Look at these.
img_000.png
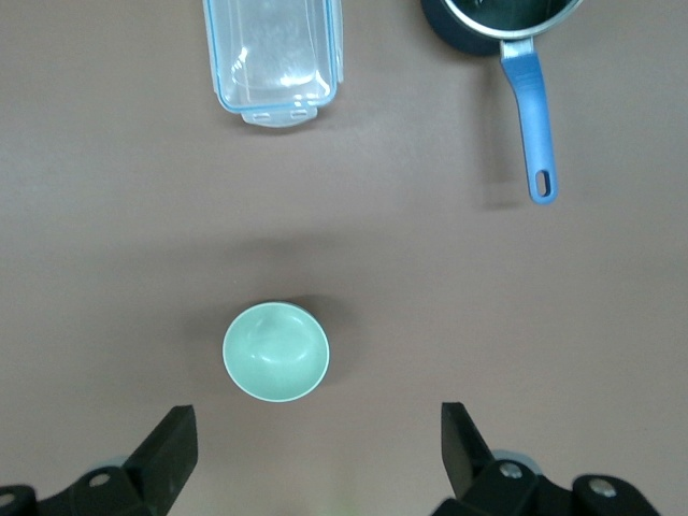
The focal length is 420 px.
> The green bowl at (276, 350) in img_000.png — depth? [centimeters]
Approximately 57.6 centimetres.
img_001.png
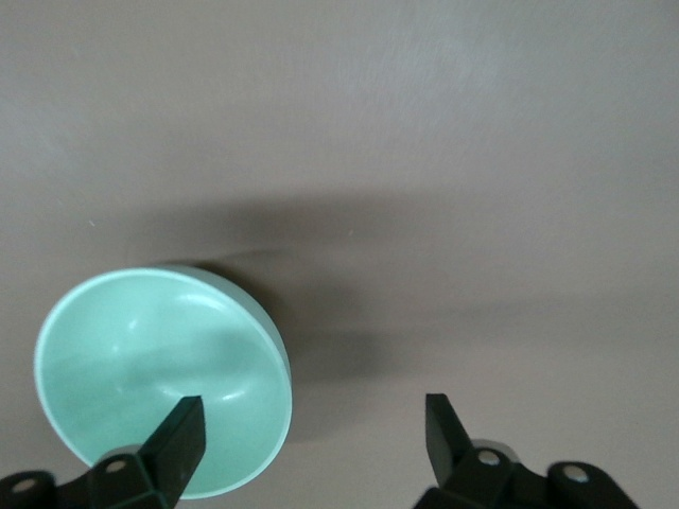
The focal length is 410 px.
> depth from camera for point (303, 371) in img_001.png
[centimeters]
Approximately 26.1 centimetres.
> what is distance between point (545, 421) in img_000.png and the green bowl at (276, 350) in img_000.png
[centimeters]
Approximately 40.2 centimetres.
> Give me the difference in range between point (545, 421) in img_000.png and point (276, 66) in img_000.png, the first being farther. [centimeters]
Approximately 15.4 centimetres.
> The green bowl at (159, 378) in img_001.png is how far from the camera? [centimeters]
Approximately 26.0 centimetres.
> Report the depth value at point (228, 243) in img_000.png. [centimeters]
Approximately 54.8 centimetres.
